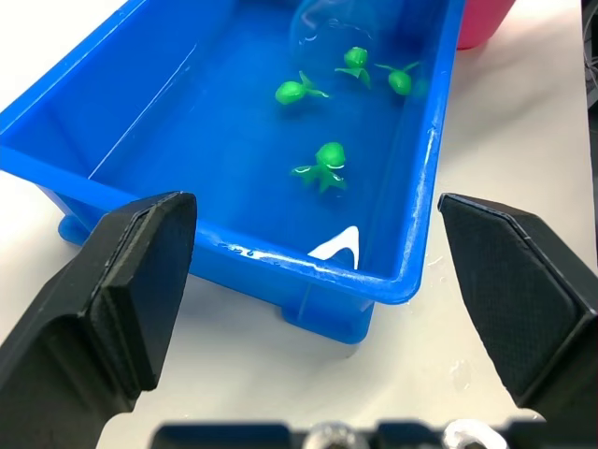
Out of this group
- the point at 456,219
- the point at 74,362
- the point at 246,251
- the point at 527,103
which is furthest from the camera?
the point at 527,103

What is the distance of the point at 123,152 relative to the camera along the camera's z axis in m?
0.220

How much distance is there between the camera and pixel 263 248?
0.433 feet

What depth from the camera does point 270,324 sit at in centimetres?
19.2

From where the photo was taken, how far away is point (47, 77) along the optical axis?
167 millimetres

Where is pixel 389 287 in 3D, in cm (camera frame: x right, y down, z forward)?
(3.3, 2.4, 12.8)

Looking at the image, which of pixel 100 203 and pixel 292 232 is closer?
pixel 100 203

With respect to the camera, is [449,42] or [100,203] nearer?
[100,203]

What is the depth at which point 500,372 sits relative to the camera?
7.1 cm

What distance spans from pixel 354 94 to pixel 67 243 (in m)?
0.208

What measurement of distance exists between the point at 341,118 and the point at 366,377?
16.3cm

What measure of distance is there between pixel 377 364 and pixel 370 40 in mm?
241

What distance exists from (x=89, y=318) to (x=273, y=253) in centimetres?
8.1

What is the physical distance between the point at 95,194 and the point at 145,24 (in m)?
0.126

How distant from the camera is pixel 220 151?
233mm

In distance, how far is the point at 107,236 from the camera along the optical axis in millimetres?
65

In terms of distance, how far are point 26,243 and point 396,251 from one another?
0.664 feet

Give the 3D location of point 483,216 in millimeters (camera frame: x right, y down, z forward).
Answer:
(40, -1, 78)

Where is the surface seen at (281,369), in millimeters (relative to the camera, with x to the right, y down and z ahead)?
(-8, 76, 184)

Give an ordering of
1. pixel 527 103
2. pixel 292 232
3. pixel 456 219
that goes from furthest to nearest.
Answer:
1. pixel 527 103
2. pixel 292 232
3. pixel 456 219

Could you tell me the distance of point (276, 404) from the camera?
0.579ft

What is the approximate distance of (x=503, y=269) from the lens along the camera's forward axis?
71 millimetres

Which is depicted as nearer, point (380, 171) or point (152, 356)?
point (152, 356)
